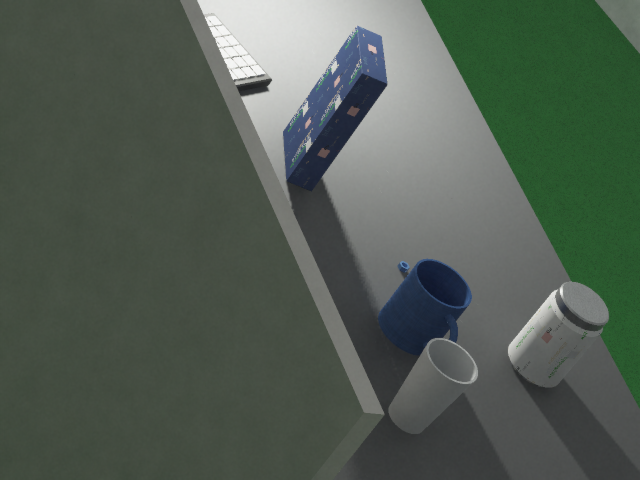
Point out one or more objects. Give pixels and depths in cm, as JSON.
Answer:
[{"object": "cup", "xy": [432, 385], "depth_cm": 279.6}, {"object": "jar", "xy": [558, 334], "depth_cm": 300.0}]

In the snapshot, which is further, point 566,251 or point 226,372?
point 566,251

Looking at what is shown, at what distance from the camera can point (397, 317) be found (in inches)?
116.06

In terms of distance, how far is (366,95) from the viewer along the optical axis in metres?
3.01

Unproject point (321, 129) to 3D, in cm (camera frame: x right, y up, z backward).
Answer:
(0.2, 13.8, -304.2)

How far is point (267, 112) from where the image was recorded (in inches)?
125.25

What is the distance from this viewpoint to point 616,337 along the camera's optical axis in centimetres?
475.1

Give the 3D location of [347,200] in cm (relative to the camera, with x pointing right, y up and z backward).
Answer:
(3.5, 5.1, -313.2)

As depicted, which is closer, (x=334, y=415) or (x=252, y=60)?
(x=334, y=415)

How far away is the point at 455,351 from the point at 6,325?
694mm

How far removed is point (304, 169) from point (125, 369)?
973mm

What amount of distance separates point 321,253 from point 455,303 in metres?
0.18

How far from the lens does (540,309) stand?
3028 millimetres

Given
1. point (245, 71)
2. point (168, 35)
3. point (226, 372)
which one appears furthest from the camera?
point (245, 71)

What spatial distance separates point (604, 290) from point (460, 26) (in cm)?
78.0

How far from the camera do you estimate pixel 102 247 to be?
7.200 ft

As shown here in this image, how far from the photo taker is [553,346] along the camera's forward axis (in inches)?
118.49

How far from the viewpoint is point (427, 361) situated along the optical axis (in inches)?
109.97
